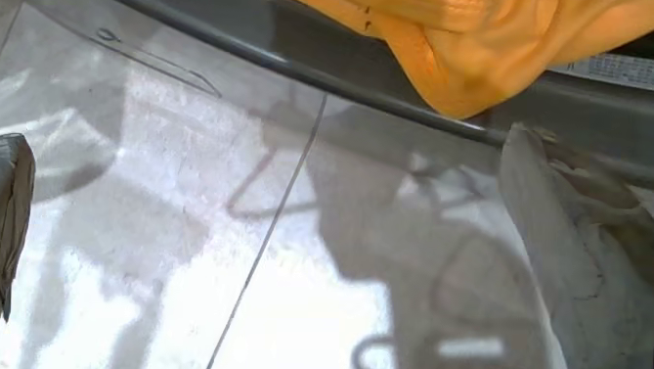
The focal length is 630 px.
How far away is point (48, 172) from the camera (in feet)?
2.022

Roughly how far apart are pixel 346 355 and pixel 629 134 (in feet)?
1.258

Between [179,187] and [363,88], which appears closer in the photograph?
[363,88]

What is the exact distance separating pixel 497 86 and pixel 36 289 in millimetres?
531

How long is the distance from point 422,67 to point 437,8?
0.032 meters

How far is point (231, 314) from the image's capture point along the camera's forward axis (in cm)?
61.0

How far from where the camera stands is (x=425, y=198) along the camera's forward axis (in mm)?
619

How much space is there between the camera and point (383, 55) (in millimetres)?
307

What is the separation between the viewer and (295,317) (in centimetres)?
61.1

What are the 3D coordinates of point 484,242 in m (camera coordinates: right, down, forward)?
(0.142, 0.053, 0.619)

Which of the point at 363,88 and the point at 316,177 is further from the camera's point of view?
the point at 316,177

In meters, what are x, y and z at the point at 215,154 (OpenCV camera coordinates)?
(-0.112, -0.030, 0.616)

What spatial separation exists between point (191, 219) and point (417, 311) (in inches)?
9.16

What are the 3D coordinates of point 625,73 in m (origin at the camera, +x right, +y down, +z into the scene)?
(0.119, -0.045, 0.278)

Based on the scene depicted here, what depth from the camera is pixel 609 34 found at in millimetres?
224

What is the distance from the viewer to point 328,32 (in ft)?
1.002

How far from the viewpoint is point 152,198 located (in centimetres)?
61.4

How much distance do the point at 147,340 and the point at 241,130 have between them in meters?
0.228

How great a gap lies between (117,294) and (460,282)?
0.331m

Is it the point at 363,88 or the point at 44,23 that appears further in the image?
the point at 44,23

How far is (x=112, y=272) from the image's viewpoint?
24.00 inches
